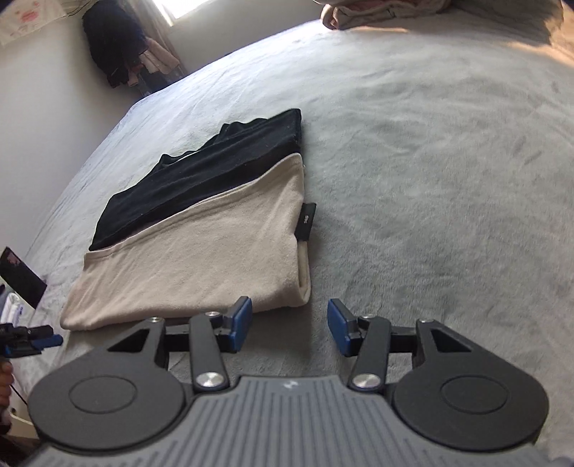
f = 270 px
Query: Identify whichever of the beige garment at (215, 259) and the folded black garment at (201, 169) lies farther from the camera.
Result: the folded black garment
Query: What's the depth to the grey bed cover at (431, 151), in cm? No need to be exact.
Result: around 23 cm
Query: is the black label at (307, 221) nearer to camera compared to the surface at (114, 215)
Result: yes
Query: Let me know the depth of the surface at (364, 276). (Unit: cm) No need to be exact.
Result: around 18 cm
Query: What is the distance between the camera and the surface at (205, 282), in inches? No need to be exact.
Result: around 9 in
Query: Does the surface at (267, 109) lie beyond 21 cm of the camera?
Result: yes
